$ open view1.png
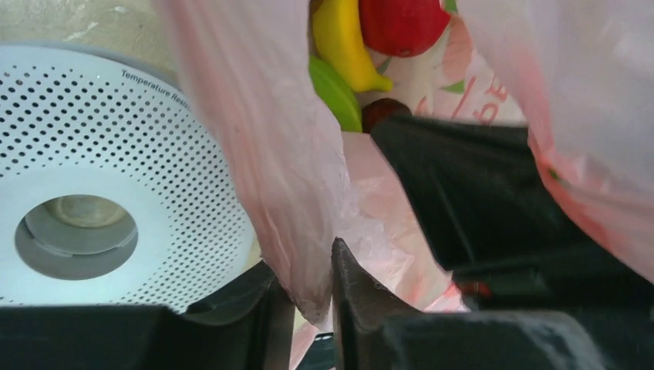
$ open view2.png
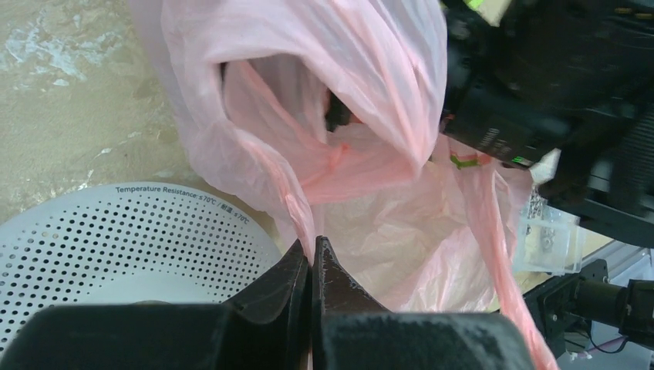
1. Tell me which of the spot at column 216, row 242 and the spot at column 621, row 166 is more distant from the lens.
the spot at column 216, row 242
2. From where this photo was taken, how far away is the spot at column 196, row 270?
approx. 21.1 cm
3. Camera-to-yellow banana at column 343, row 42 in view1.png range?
approx. 24.1 cm
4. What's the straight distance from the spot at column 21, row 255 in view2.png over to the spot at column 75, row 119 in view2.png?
approx. 10.7 cm
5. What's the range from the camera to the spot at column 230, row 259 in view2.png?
approx. 22.1 cm
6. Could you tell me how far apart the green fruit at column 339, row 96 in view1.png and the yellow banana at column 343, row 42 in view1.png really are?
approx. 3.9 cm
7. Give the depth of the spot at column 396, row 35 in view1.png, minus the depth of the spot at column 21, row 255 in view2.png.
8.1 cm
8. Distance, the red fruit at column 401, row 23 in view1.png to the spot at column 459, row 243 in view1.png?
approx. 17.6 cm
